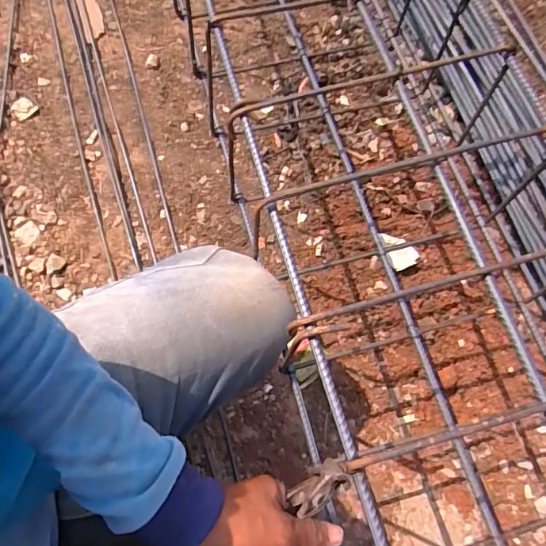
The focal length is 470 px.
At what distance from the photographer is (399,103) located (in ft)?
3.181

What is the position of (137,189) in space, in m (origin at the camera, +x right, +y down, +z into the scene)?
(-0.253, -0.154, 0.869)

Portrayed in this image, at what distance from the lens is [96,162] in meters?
0.880

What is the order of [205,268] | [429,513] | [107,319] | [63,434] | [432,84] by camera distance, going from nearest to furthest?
[63,434], [107,319], [205,268], [429,513], [432,84]

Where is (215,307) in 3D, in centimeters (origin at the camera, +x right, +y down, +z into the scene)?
(-6.1, 3.7, 49.3)

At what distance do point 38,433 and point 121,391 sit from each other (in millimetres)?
63

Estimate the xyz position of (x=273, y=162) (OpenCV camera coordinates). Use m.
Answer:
(0.000, -0.211, 0.909)

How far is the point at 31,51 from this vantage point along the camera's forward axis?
0.949 metres

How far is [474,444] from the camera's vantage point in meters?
0.755

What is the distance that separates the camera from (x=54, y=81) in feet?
3.058

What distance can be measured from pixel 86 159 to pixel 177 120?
0.188 meters

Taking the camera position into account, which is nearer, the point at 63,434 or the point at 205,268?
the point at 63,434

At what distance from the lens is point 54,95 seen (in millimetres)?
919

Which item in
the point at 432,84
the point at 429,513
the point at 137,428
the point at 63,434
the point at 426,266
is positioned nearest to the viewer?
the point at 63,434

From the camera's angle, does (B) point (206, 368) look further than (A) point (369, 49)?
No

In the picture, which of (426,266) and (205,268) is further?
(426,266)

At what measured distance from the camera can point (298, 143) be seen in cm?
91.1

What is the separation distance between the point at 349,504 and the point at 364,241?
0.434m

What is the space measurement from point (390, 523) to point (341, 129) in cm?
69.6

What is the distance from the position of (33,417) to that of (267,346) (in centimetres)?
28.6

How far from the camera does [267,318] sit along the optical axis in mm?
521

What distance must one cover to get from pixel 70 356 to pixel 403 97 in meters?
0.883

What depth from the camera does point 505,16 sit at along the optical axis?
42.95 inches
